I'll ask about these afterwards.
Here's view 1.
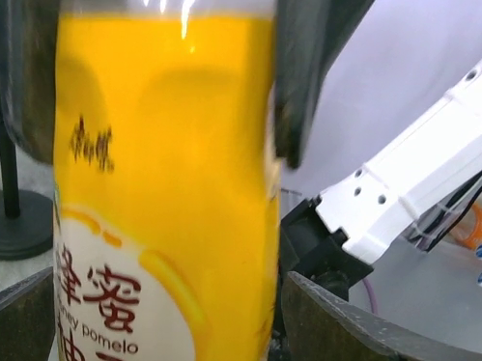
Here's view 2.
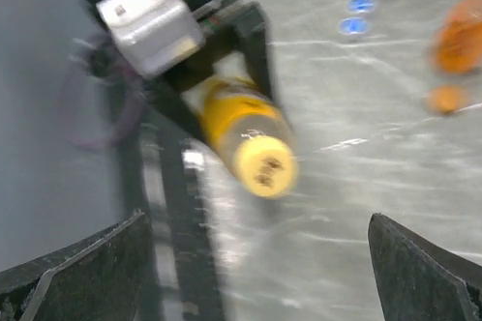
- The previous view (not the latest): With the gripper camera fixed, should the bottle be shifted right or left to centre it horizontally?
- Right.
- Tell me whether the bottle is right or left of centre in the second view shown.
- Right.
